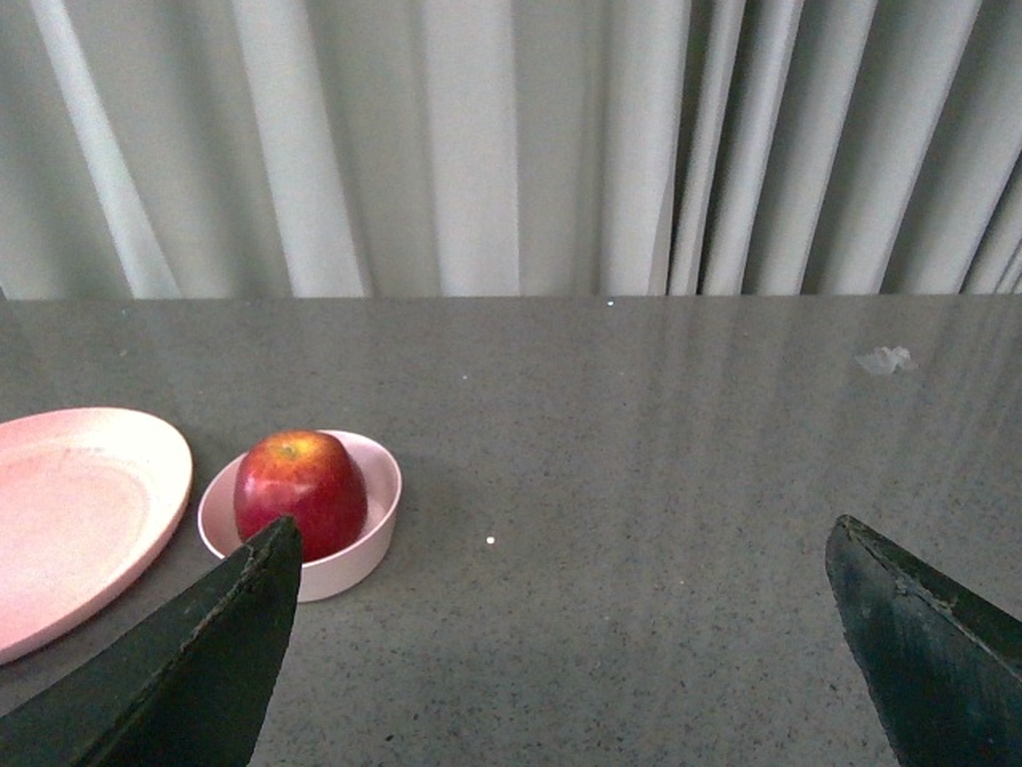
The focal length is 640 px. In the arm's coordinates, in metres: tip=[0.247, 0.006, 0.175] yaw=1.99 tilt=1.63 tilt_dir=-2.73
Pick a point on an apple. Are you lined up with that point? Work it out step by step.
Apple: at (299, 475)
Going straight down, the gripper lands: below the picture
Offset right in the picture: about -0.131 m
Offset up in the picture: about 0.219 m
Picture right, in the arm's axes = (cos(yaw), sin(yaw)) = (cos(1.99), sin(1.99)) = (-0.407, 0.913)
Picture up, in the arm's axes = (-sin(yaw), cos(yaw)) = (-0.913, -0.407)
Move = offset right * picture right + offset up * picture up = -0.131 * (-0.407, 0.913) + 0.219 * (-0.913, -0.407) = (-0.147, -0.209) m
New position = tip + move = (0.247, 0.006) + (-0.147, -0.209) = (0.100, -0.203) m
Length of the move = sqrt((-0.147)^2 + (-0.209)^2) = 0.256 m
Lined up (within 0.02 m)? 0.256 >= 0.02, so no
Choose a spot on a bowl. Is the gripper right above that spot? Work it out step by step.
Bowl: at (328, 576)
Going straight down, the gripper lands: below the picture
Offset right in the picture: about -0.118 m
Offset up in the picture: about 0.196 m
Picture right, in the arm's axes = (cos(yaw), sin(yaw)) = (cos(1.99), sin(1.99)) = (-0.407, 0.913)
Picture up, in the arm's axes = (-sin(yaw), cos(yaw)) = (-0.913, -0.407)
Move = offset right * picture right + offset up * picture up = -0.118 * (-0.407, 0.913) + 0.196 * (-0.913, -0.407) = (-0.131, -0.188) m
New position = tip + move = (0.247, 0.006) + (-0.131, -0.188) = (0.116, -0.182) m
Length of the move = sqrt((-0.131)^2 + (-0.188)^2) = 0.229 m
Lined up (within 0.02 m)? 0.229 >= 0.02, so no
